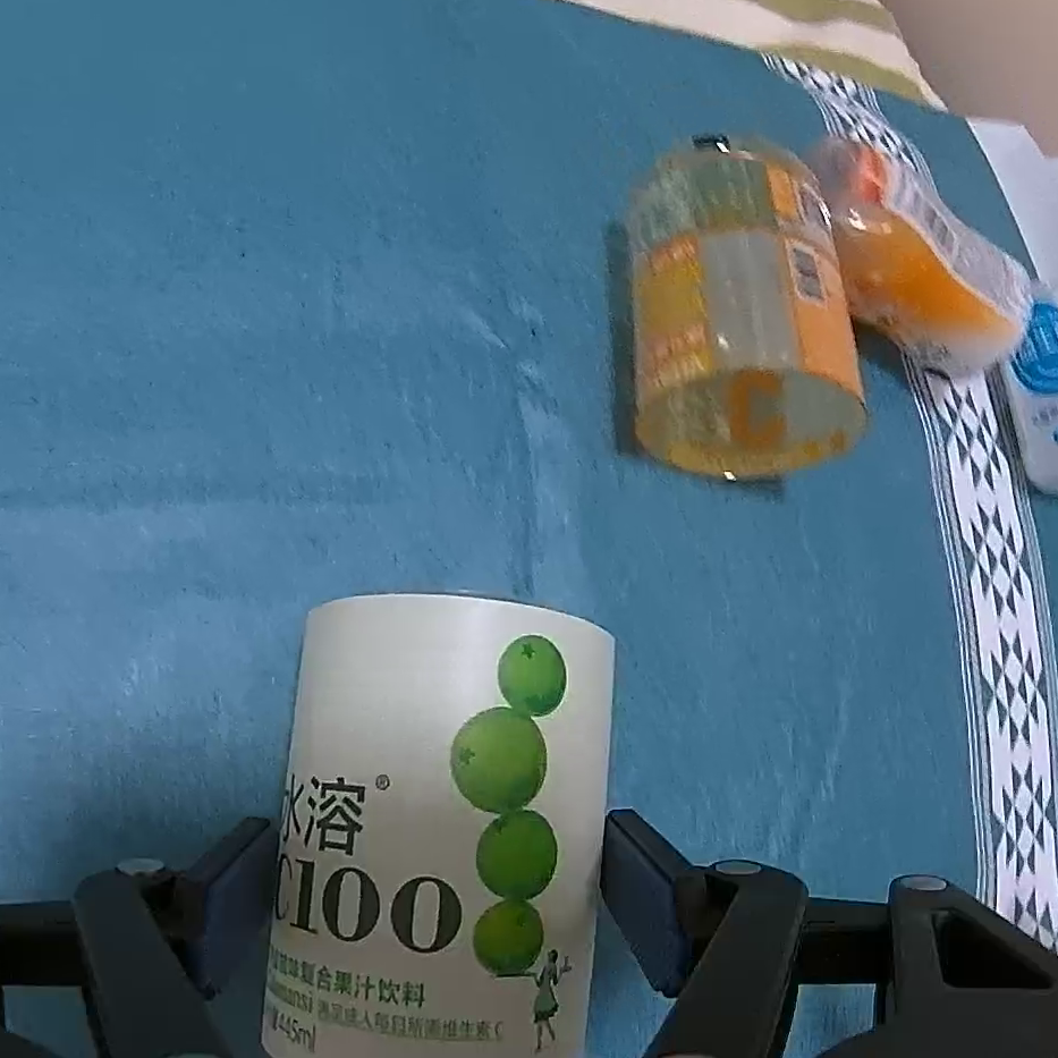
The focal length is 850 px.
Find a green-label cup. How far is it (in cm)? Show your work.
Location: (448, 756)
Endpoints: (280, 822), (600, 849)
Span in pixels = √((600 - 280)² + (849 - 822)²) = 321 px
Actual span ≈ 5.4 cm
Depth = focal length × actual span / span in pixels = 850 × 5.4 / 321 = 14.3 cm
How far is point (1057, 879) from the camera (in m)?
0.26
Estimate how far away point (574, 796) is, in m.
0.14
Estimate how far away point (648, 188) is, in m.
0.20
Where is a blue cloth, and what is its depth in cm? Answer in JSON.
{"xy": [196, 301], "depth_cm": 19.2}
